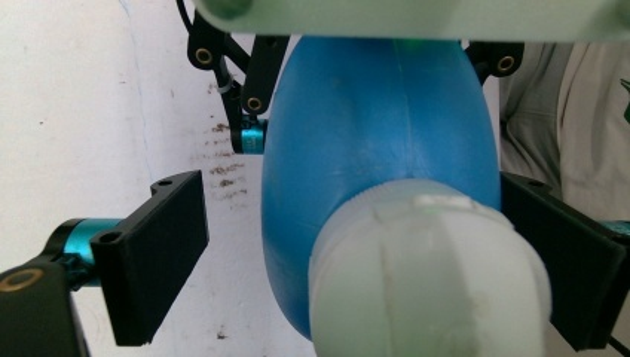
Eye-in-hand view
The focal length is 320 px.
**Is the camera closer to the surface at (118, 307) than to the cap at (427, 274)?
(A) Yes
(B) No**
B

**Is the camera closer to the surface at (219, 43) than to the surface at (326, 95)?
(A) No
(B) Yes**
A

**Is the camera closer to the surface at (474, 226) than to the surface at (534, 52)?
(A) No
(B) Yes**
B

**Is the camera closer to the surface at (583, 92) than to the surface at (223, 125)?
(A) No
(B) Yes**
A

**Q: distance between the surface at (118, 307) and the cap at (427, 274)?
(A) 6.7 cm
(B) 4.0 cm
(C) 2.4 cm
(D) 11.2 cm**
A

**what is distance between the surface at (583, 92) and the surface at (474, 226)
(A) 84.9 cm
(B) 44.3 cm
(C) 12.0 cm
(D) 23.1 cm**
B

